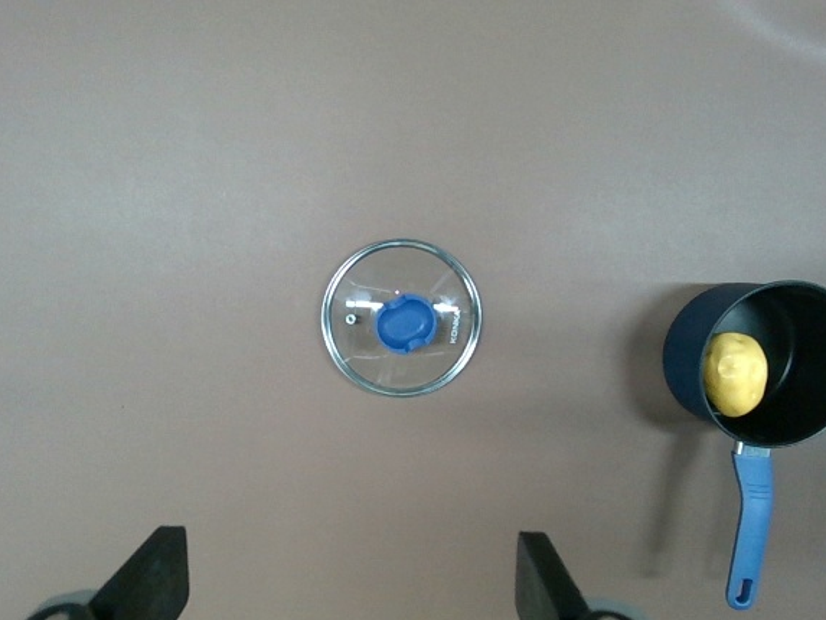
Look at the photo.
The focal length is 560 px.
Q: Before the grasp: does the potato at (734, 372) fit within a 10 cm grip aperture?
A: yes
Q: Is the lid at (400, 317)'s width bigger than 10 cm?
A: yes
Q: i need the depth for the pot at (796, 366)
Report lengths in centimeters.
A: Estimated at 61.1 cm.
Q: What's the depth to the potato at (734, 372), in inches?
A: 22.1 in or so.
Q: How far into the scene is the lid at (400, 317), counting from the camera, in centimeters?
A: Close to 56.9 cm.
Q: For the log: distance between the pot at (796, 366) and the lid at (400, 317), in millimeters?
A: It comes to 444 mm.
